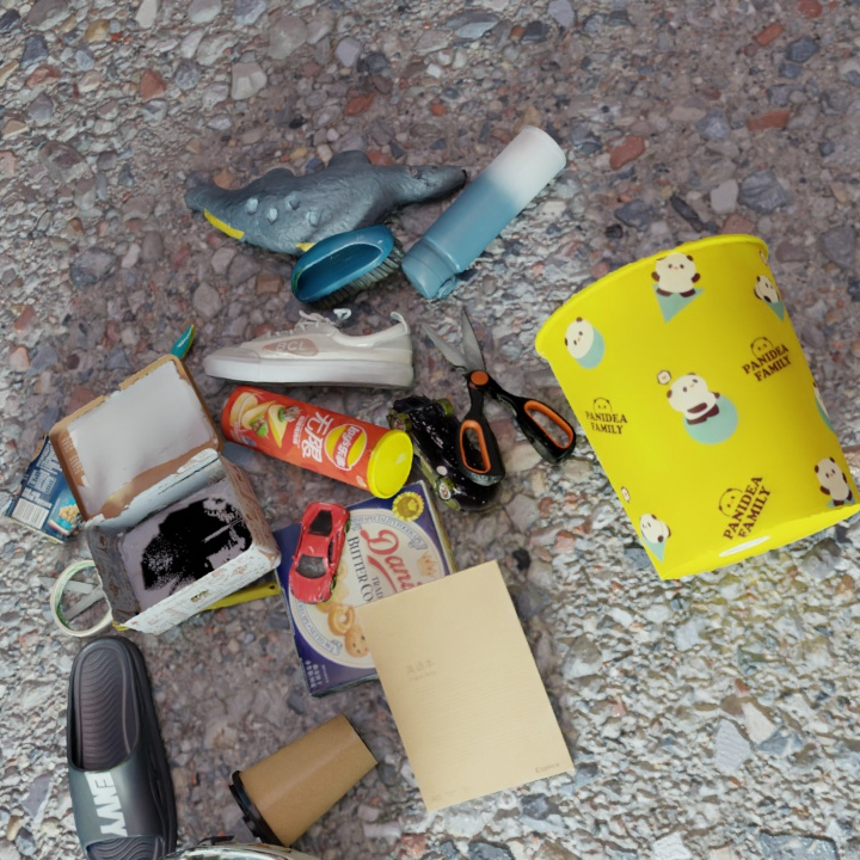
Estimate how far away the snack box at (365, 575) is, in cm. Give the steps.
Edges: (287, 613), (453, 558)
Actual span across the view: about 18.2 cm
Span in pixels = sqrt((453 - 287)^2 + (613 - 558)^2) = 175 px
Focal length: about 1100 px
Distance from the camera = focal length * actual span / span in pixels = 1100 * 18.2 / 175 = 114.4 cm
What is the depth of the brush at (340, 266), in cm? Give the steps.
Edges: (291, 292), (395, 239)
Actual span across the view: about 13.2 cm
Span in pixels = sqrt((395 - 291)^2 + (292 - 239)^2) = 117 px
Distance from the camera = focal length * actual span / span in pixels = 1100 * 13.2 / 117 = 124.1 cm
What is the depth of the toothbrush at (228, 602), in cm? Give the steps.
Edges: (118, 630), (278, 584)
Actual span across the view: about 18.1 cm
Span in pixels = sqrt((278 - 118)^2 + (630 - 584)^2) = 166 px
Distance from the camera = focal length * actual span / span in pixels = 1100 * 18.1 / 166 = 119.9 cm
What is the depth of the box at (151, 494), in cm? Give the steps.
Edges: (96, 398), (210, 605)
Actual span across the view: about 25.4 cm
Span in pixels = sqrt((210 - 96)^2 + (605 - 398)^2) = 236 px
Distance from the camera = focal length * actual span / span in pixels = 1100 * 25.4 / 236 = 118.4 cm
